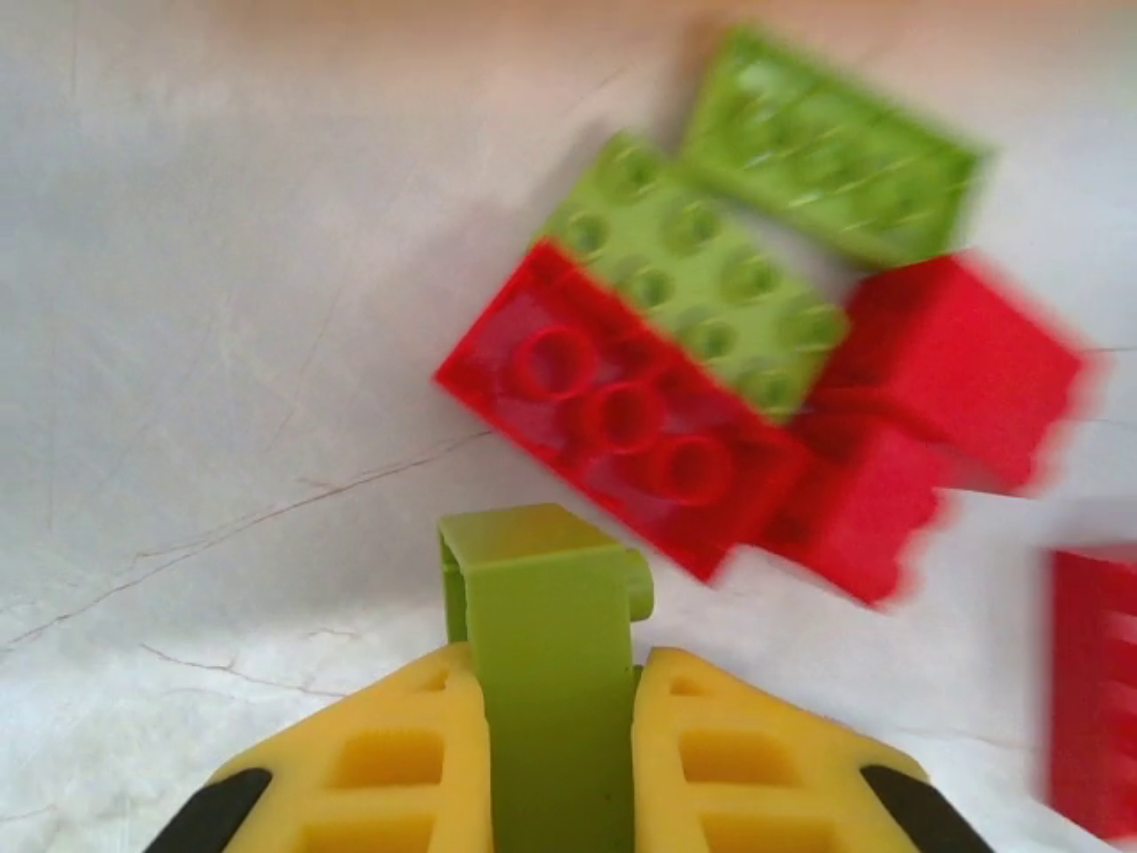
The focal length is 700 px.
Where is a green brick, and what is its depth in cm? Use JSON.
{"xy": [791, 137], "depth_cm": 14.3}
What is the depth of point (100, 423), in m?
0.128
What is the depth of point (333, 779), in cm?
6.1
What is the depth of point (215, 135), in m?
0.131
